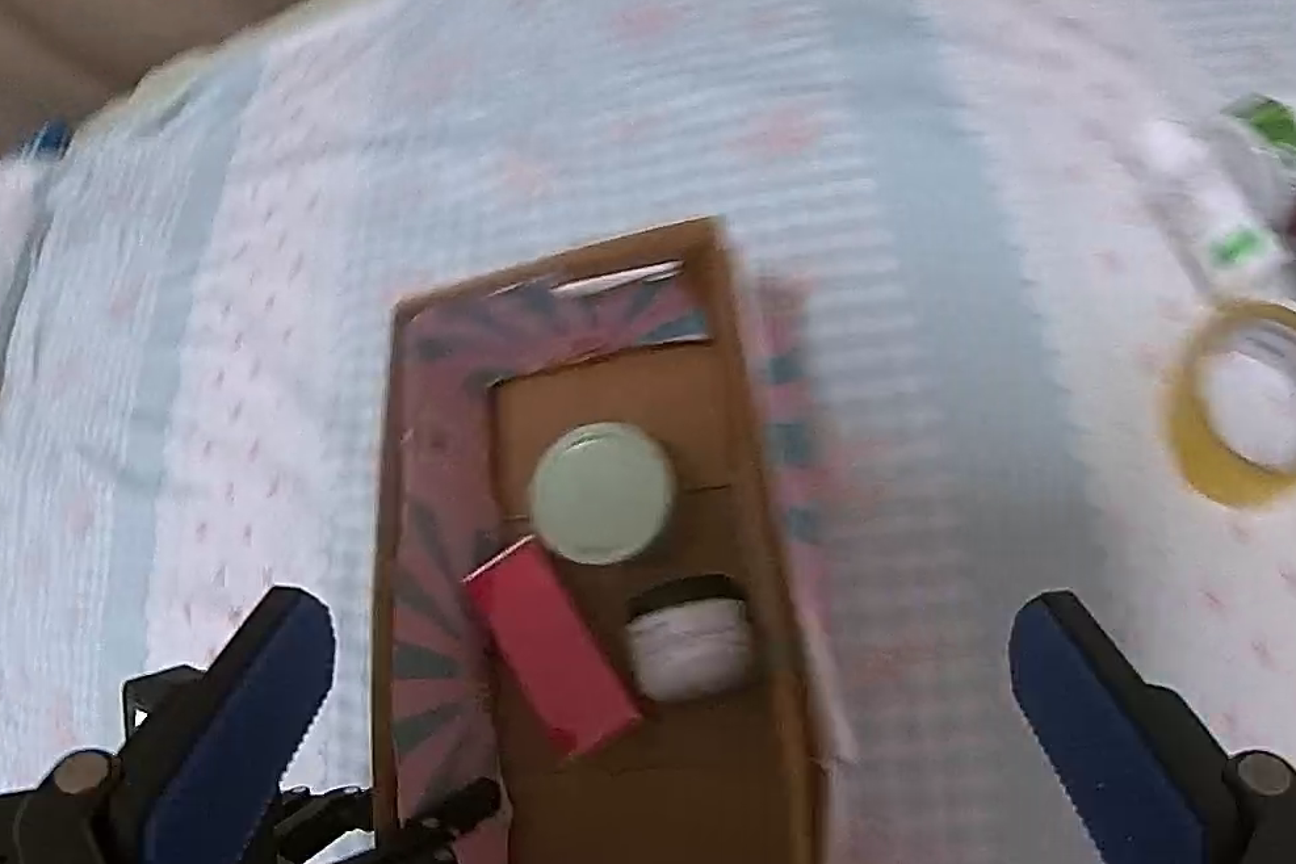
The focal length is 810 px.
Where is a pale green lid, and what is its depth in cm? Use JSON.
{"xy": [602, 495], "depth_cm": 36.8}
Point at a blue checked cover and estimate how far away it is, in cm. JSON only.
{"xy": [993, 66], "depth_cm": 44.7}
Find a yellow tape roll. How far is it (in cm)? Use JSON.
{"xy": [1262, 401], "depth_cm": 32.4}
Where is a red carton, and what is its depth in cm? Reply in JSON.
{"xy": [553, 657], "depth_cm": 34.7}
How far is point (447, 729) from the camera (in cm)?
32.5
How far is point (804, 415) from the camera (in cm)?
39.8
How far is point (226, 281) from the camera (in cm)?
57.3
